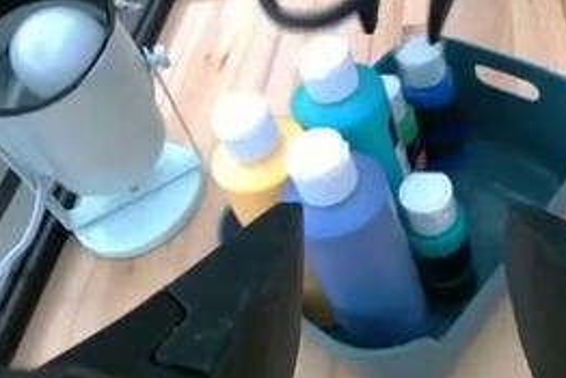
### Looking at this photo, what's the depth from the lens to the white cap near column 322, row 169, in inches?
11.7 in

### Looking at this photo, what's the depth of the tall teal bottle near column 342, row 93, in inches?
13.5 in

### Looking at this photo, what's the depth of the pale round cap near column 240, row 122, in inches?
12.7 in

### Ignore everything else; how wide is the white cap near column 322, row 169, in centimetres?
2.7 cm

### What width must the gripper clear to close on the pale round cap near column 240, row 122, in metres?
0.027 m

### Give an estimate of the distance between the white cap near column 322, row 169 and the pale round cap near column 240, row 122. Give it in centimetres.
5.1 cm

